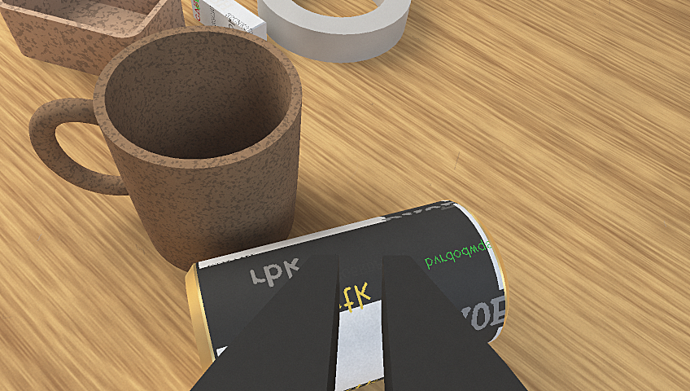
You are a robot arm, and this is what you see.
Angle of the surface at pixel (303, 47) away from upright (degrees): 0 deg
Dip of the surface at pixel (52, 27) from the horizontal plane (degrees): 90 deg
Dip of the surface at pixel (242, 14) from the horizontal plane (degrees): 0 deg
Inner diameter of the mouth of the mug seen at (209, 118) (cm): 7.3 cm
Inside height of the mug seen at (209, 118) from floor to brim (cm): 8.5 cm
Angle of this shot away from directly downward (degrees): 36 deg
